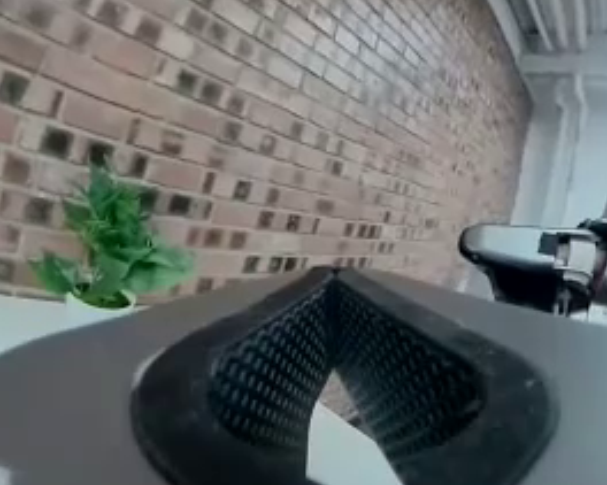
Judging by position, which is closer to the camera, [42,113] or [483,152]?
[42,113]

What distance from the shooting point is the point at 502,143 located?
223.9 cm

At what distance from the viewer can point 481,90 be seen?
66.72 inches

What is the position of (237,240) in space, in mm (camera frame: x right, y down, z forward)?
(-155, -2, 849)

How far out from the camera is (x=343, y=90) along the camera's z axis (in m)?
0.916

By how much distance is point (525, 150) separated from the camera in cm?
287.3

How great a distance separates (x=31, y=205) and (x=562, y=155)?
3.346 meters

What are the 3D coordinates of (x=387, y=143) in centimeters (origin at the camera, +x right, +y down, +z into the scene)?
(29.4, -33.3, 115.5)

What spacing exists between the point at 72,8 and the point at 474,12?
182.3cm

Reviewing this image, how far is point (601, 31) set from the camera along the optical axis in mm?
1997

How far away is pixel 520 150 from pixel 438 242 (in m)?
1.777

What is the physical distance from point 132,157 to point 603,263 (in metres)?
0.687

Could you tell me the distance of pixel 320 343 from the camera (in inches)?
4.48

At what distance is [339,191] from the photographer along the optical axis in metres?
1.053

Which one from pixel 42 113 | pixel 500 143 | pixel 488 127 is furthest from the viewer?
pixel 500 143

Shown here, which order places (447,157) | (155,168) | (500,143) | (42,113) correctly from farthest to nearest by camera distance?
(500,143) > (447,157) > (155,168) > (42,113)

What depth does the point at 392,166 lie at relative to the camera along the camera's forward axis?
1218mm

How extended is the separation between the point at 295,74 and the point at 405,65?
0.546 meters

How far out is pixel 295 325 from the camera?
0.101 meters

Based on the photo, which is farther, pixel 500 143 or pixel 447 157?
pixel 500 143

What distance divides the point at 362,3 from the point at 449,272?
1.622m

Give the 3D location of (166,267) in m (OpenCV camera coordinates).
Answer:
(-0.219, 0.048, 0.569)

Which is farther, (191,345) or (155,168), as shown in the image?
(155,168)
